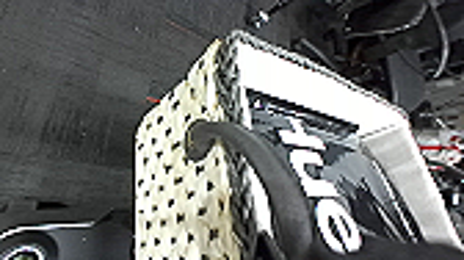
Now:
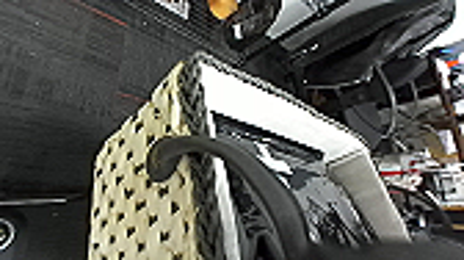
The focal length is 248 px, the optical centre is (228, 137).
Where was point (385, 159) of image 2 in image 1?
[423, 132]
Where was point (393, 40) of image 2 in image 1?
out of view
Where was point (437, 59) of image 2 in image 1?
out of view
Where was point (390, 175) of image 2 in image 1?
[427, 150]
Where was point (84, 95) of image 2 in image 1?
[135, 15]
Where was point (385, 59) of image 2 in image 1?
[440, 1]
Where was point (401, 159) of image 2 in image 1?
[441, 133]
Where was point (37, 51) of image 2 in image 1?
out of view
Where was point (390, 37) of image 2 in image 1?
out of view
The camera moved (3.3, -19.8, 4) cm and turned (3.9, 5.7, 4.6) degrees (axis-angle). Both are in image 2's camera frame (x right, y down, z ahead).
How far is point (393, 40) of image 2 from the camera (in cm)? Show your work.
In image 1: out of view, so can't triangulate
Depth ≈ 96.3 cm
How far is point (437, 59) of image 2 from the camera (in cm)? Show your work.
In image 1: out of view, so can't triangulate
Depth ≈ 160.5 cm
